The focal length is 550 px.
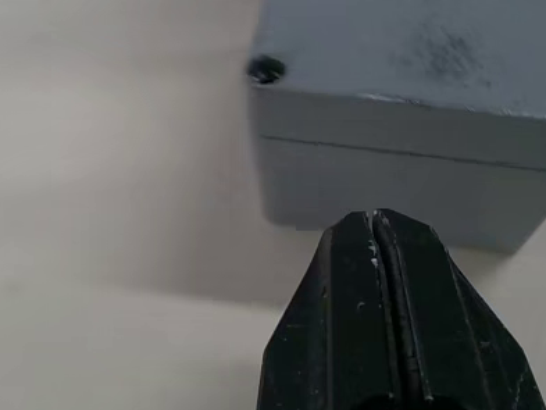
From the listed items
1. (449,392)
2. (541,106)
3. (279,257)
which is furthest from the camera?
(279,257)

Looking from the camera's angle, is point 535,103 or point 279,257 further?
point 279,257

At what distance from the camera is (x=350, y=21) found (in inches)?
4.20

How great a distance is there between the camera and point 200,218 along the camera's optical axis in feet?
0.478

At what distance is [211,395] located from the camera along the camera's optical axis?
0.123 metres

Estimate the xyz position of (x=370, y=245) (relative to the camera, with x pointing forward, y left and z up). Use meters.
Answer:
(0.086, -0.016, -0.006)

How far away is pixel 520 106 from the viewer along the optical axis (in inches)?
3.71

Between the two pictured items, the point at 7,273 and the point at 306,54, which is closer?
the point at 306,54

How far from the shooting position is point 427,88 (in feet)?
0.319

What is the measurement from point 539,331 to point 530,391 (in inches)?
2.97

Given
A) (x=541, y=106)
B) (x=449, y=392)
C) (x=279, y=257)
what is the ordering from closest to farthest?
(x=449, y=392) < (x=541, y=106) < (x=279, y=257)

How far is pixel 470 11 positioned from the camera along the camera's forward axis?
10.7 centimetres

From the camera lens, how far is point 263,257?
0.458 feet

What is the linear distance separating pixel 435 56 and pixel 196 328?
8.2cm

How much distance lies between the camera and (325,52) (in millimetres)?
103

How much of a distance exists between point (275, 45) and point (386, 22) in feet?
0.075

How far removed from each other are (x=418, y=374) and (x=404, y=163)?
0.062 m

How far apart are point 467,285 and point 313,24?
0.203 feet

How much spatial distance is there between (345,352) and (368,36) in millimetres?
67

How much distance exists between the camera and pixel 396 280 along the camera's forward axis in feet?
0.234

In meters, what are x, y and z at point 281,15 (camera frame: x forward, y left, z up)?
(0.108, -0.002, 0.038)

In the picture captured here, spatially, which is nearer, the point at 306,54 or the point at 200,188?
the point at 306,54

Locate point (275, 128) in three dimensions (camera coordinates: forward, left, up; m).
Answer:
(0.110, -0.001, 0.015)
